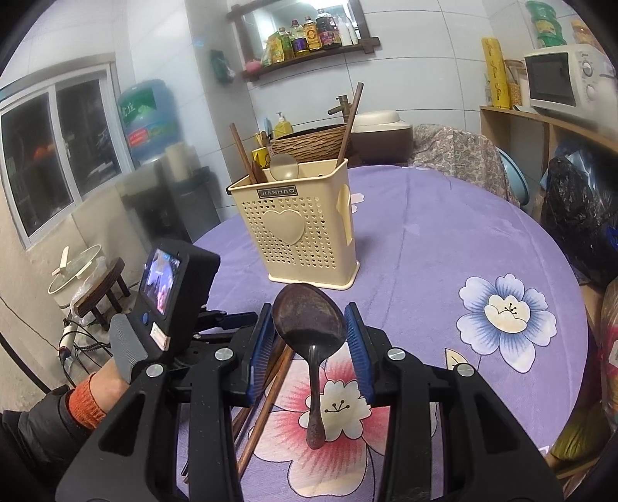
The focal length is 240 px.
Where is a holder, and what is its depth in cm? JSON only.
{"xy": [297, 228], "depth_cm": 27.7}
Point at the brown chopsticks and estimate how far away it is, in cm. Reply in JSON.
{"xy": [274, 389], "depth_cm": 20.2}
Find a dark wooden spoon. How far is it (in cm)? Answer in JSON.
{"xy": [309, 328], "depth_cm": 10.2}
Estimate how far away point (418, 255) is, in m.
0.327
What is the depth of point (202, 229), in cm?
111.8
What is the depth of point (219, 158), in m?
1.025
